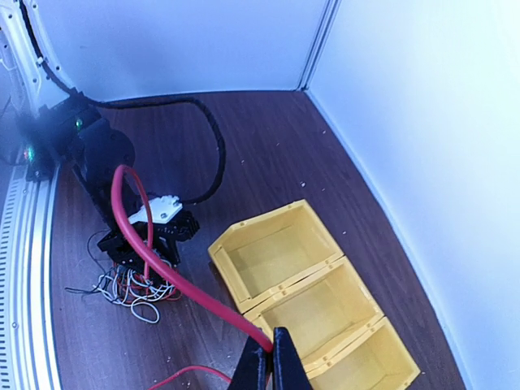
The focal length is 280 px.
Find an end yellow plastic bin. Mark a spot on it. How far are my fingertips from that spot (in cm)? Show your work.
Where the fingertips would meet: at (268, 340), depth ≈ 9.2 cm
End yellow plastic bin: at (273, 249), depth ≈ 49.0 cm
Forward = object depth − fingertip depth = 49.0 − 9.2 = 39.8 cm
Right of the fingertips ≈ 1.5 cm
Down from the fingertips ≈ 4.7 cm
Distance = √(forward² + right² + down²) = √(39.8² + 1.5² + 4.7²) = 40.1 cm
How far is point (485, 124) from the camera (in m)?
0.371
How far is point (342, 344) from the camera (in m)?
0.337
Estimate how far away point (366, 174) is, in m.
0.673
